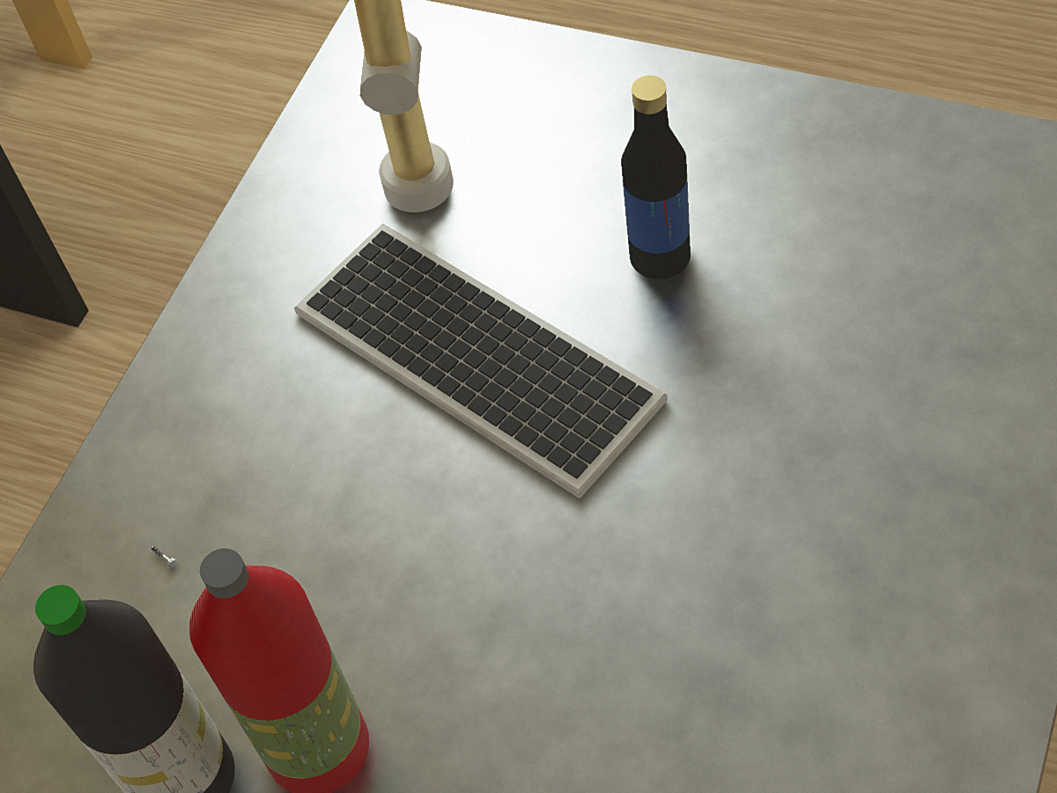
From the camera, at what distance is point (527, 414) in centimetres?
154.4

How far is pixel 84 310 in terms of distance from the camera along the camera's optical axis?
271.9 centimetres

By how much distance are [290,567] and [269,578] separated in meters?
0.314

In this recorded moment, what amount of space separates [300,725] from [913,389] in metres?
0.639

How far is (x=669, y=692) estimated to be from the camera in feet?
4.574

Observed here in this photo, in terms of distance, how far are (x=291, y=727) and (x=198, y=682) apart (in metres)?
0.210

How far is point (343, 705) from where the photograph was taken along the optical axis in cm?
130.8

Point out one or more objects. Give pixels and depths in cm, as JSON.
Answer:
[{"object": "keyboard", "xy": [483, 359], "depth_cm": 158.4}]

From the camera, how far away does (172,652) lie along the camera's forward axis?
1465mm

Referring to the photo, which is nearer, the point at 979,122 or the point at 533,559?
the point at 533,559

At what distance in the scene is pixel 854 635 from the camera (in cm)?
140.5

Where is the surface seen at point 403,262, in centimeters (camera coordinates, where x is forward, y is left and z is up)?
(166.4, 12.3, 13.2)

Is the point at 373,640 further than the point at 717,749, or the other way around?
the point at 373,640

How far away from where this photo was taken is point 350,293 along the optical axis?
5.397 ft

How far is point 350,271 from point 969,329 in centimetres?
59.5

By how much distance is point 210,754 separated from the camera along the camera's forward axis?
1332 mm

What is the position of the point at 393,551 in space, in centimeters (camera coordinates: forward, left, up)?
(149.8, 12.0, -13.7)
